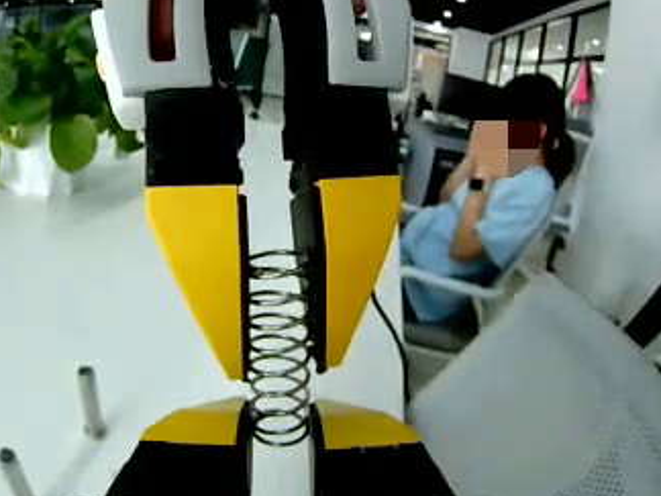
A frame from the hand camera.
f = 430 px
Seen from the camera, pixel x=327, y=441 lies at a depth of 0.1 m.
The depth of pixel x=19, y=301 is 0.3 m.
Judging by eye, pixel x=253, y=54 is 1.9 m from the camera.
The actual distance between pixel x=517, y=33 and pixel x=327, y=441 is close to 6.1 m.
From the lens, pixel x=453, y=11 is about 5.4 m away.
In camera coordinates, pixel x=602, y=188 has a depth of 2.2 m.
Pixel x=517, y=33 appears at a camera distance of 4.9 m.
Taking depth into account, pixel x=602, y=188 and pixel x=113, y=37 are 2.7 m apart.
